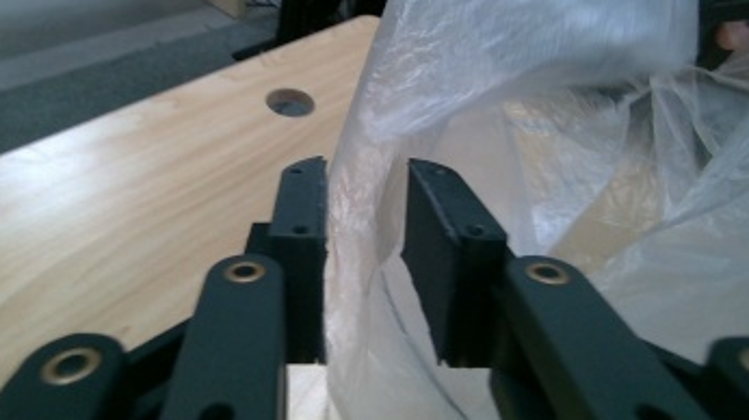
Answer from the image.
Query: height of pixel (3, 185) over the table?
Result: 0 millimeters
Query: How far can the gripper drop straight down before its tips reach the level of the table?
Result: 190 millimeters
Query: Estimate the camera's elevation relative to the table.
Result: 270 millimeters
